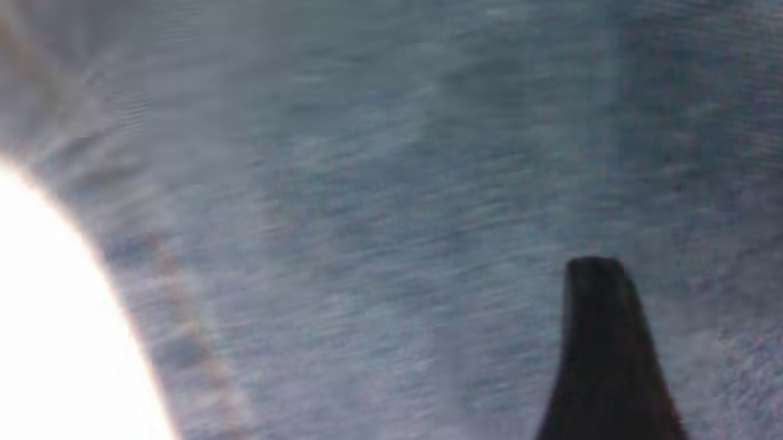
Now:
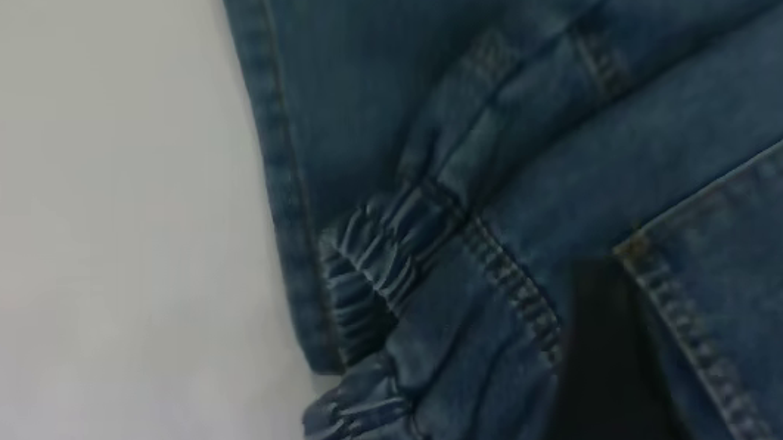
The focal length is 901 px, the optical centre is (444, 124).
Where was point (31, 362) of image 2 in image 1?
out of view
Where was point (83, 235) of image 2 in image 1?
out of view
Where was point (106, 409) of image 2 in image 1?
out of view
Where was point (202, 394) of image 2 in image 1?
out of view
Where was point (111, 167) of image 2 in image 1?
out of view
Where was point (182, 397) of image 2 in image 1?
out of view
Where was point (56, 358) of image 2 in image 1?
out of view
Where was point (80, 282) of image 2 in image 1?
out of view
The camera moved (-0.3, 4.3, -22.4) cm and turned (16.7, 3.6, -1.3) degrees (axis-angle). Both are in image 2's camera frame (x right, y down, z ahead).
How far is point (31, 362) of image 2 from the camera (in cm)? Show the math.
Same point in image 1: out of view, so can't triangulate
Estimated depth ≈ 38.0 cm
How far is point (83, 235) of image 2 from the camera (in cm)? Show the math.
Same point in image 1: out of view, so can't triangulate
Estimated depth ≈ 38.1 cm
